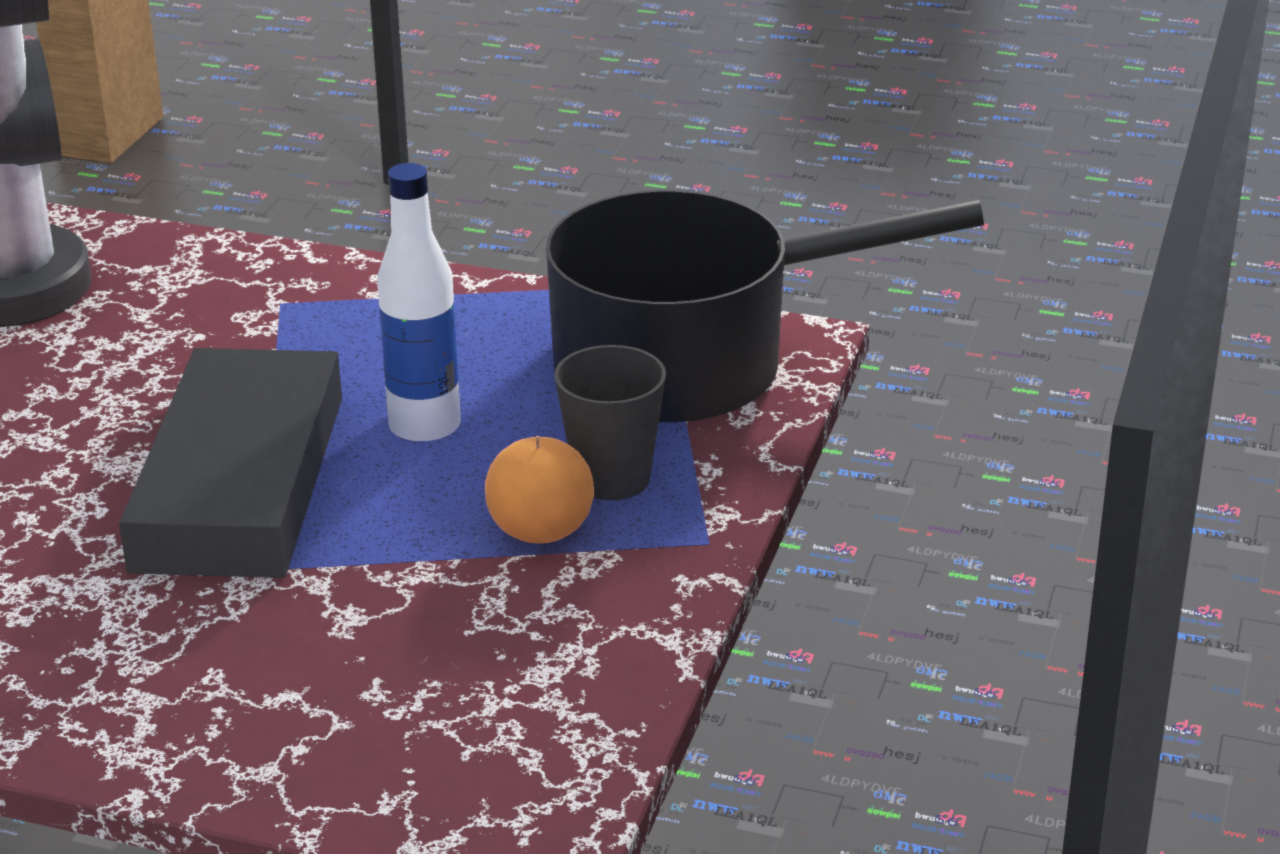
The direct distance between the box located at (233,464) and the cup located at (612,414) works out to 0.30 m.
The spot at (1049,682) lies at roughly 2.84 m from the camera.
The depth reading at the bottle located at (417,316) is 1.88 m.
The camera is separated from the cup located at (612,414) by 1.81 m.
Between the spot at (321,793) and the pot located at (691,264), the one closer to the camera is the spot at (321,793).
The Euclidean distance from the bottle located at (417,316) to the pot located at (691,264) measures 0.32 m.
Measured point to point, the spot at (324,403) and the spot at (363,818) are 0.46 m apart.
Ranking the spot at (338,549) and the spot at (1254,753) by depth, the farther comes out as the spot at (1254,753).
